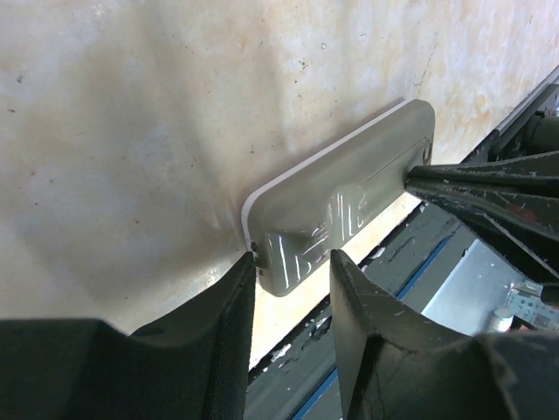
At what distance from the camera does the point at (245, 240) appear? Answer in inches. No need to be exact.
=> 6
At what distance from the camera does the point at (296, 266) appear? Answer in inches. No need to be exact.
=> 6
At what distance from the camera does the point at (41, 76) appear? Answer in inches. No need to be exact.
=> 4
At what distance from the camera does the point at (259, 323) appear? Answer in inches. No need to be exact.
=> 7
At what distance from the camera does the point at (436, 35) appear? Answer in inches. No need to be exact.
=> 8
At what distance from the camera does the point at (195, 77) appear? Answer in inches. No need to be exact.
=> 5
